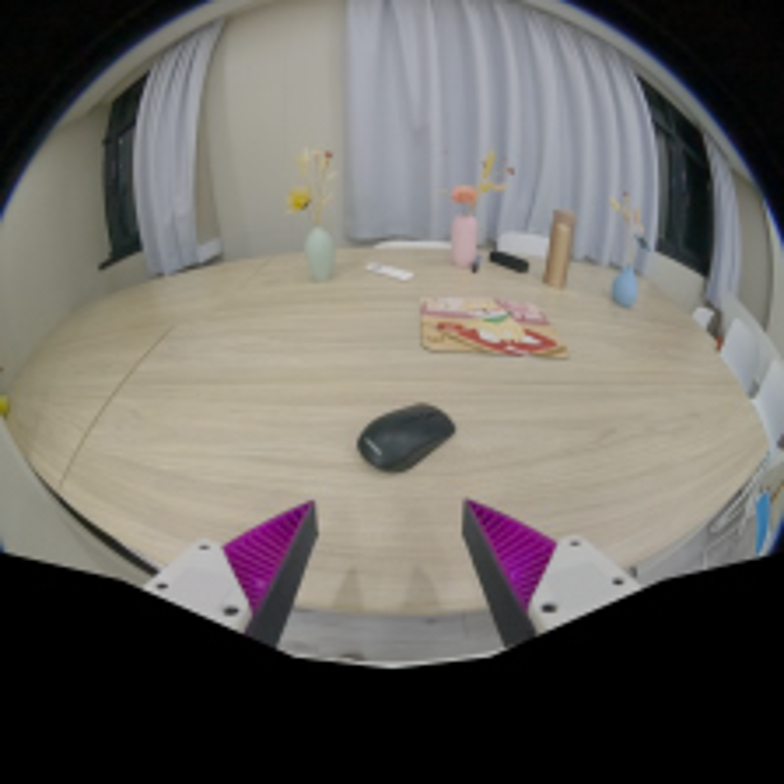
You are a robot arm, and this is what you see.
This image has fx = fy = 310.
Tell me the width of the black mouse in the real world. Measure in millimetres. Digits only.
=> 54
Who's farther from the camera here, the tan bottle or the black mouse?
=> tan bottle
